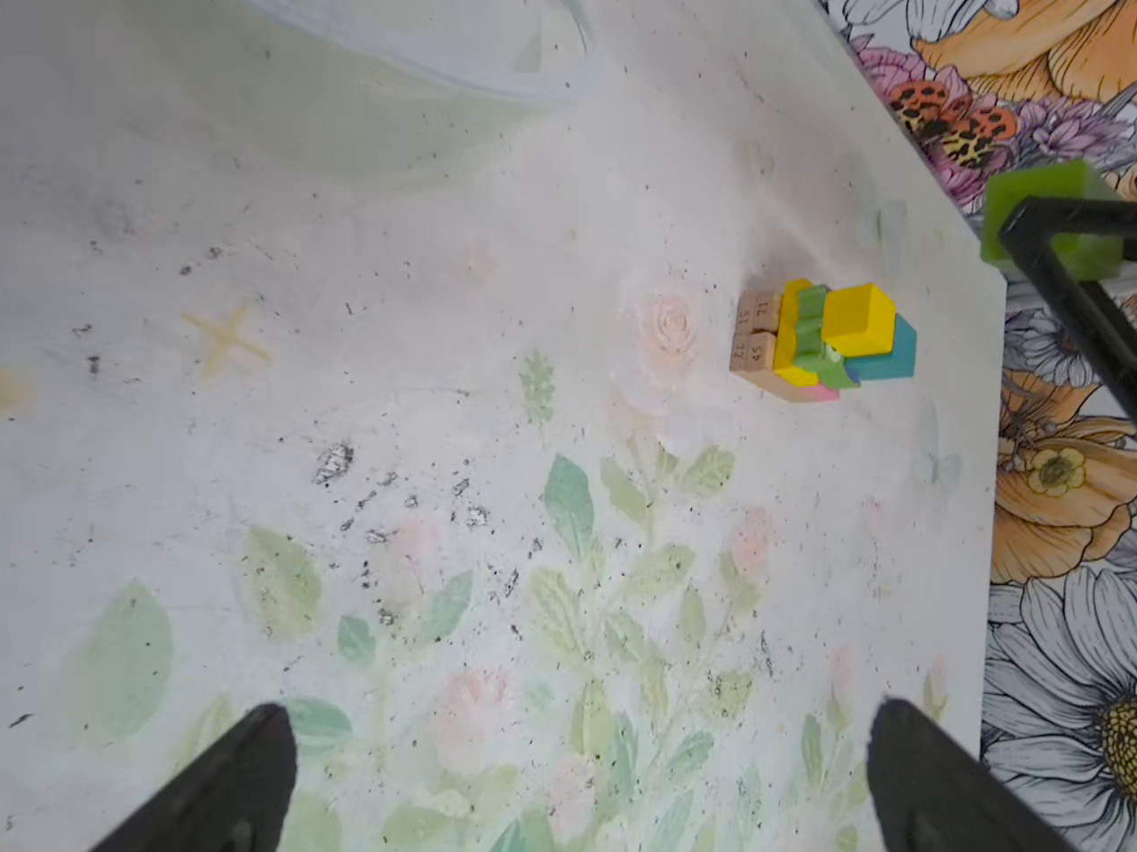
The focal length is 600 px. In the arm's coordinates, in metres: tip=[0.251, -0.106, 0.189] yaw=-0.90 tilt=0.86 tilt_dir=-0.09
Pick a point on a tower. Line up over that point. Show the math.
Tower: at (826, 342)
Going straight down, the gripper lands at: (290, 586)
Gap right in the image ≈ 0.281 m
Gap up in the image ≈ 0.114 m
Image right, in the arm's axes = (cos(yaw), sin(yaw)) = (cos(-0.90), sin(-0.90)) = (0.622, -0.783)
Image up, in the arm's axes = (-sin(yaw), cos(yaw)) = (0.783, 0.622)
Move = gap right × image right + gap up × image up = 0.281 × (0.622, -0.783) + 0.114 × (0.783, 0.622) = (0.264, -0.149) m
New position = tip + move = (0.251, -0.106) + (0.264, -0.149) = (0.515, -0.255) m
Distance to move = √(0.264² + (-0.149)²) = 0.303 m
Already lined up (within 0.02 m)? 0.303 ≥ 0.02, so no
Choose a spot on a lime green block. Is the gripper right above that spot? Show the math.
Lime green block: at (1027, 184)
Going straight down, the gripper lands at: (290, 586)
Gap right in the image ≈ 0.187 m
Gap up in the image ≈ 0.135 m
Image right, in the arm's axes = (cos(yaw), sin(yaw)) = (cos(-0.90), sin(-0.90)) = (0.622, -0.783)
Image up, in the arm's axes = (-sin(yaw), cos(yaw)) = (0.783, 0.622)
Move = gap right × image right + gap up × image up = 0.187 × (0.622, -0.783) + 0.135 × (0.783, 0.622) = (0.222, -0.062) m
New position = tip + move = (0.251, -0.106) + (0.222, -0.062) = (0.473, -0.168) m
Distance to move = √(0.222² + (-0.062)²) = 0.230 m
Lined up (within 0.02 m)? 0.230 ≥ 0.02, so no
